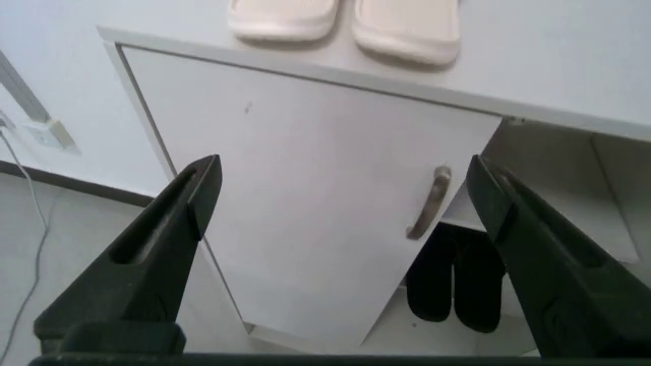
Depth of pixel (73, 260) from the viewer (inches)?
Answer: roughly 35.2in
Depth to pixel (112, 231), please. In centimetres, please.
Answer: roughly 92.4cm
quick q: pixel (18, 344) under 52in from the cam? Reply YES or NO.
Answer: YES
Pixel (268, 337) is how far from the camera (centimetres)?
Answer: roughly 79.3cm
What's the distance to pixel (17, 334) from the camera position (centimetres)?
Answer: roughly 78.9cm
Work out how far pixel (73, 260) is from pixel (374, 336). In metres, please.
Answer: roughly 0.817m
